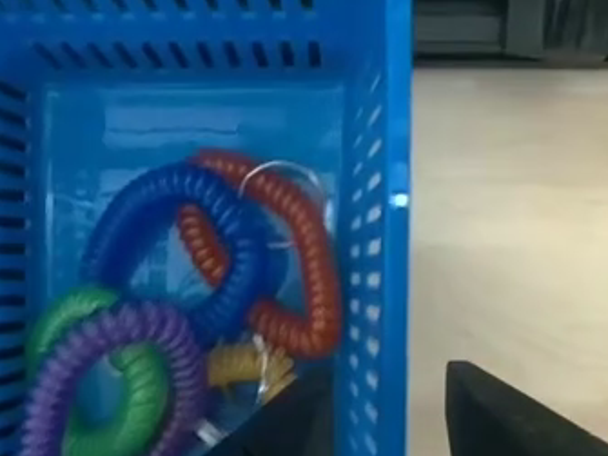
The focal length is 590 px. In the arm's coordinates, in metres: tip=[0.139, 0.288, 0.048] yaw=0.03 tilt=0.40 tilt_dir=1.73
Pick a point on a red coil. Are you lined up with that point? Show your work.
Red coil: pixel (307, 337)
Spot straight below the gripper: (395, 384)
Offset right in the picture ≈ -0.021 m
Offset up in the picture ≈ 0.008 m
Picture right, in the arm's axes = (cos(yaw), sin(yaw)) = (cos(0.03), sin(0.03)) = (1.000, 0.030)
Picture up, in the arm's axes = (-sin(yaw), cos(yaw)) = (-0.030, 1.000)
Move = offset right * picture right + offset up * picture up = -0.021 * (1.000, 0.030) + 0.008 * (-0.030, 1.000) = (-0.021, 0.007) m
New position = tip + move = (0.139, 0.288) + (-0.021, 0.007) = (0.118, 0.295) m
Distance to move = sqrt((-0.021)^2 + 0.007^2) = 0.022 m
Lined up (within 0.02 m)? 0.022 >= 0.02, so no
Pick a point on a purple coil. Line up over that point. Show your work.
Purple coil: pixel (133, 322)
Spot straight below the gripper: (395, 384)
Offset right in the picture ≈ -0.064 m
Offset up in the picture ≈ 0.012 m
Picture right, in the arm's axes = (cos(yaw), sin(yaw)) = (cos(0.03), sin(0.03)) = (1.000, 0.030)
Picture up, in the arm's axes = (-sin(yaw), cos(yaw)) = (-0.030, 1.000)
Move = offset right * picture right + offset up * picture up = -0.064 * (1.000, 0.030) + 0.012 * (-0.030, 1.000) = (-0.064, 0.010) m
New position = tip + move = (0.139, 0.288) + (-0.064, 0.010) = (0.075, 0.298) m
Distance to move = sqrt((-0.064)^2 + 0.010^2) = 0.065 m
Lined up before the move (within 0.02 m)? 0.065 >= 0.02, so no
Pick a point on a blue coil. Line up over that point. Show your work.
Blue coil: pixel (175, 186)
Spot straight below the gripper: (395, 384)
Offset right in the picture ≈ -0.056 m
Offset up in the picture ≈ 0.048 m
Picture right, in the arm's axes = (cos(yaw), sin(yaw)) = (cos(0.03), sin(0.03)) = (1.000, 0.030)
Picture up, in the arm's axes = (-sin(yaw), cos(yaw)) = (-0.030, 1.000)
Move = offset right * picture right + offset up * picture up = -0.056 * (1.000, 0.030) + 0.048 * (-0.030, 1.000) = (-0.057, 0.046) m
New position = tip + move = (0.139, 0.288) + (-0.057, 0.046) = (0.082, 0.334) m
Distance to move = sqrt((-0.057)^2 + 0.046^2) = 0.073 m
Lined up before the move (within 0.02 m)? 0.073 >= 0.02, so no
